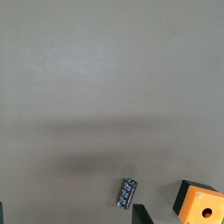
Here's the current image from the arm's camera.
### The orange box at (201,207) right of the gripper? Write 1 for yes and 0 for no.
1

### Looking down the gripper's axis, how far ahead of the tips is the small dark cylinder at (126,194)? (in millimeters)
294 mm

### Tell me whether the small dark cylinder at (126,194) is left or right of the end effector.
Right

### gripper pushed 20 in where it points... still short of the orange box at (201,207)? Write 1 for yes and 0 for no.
0

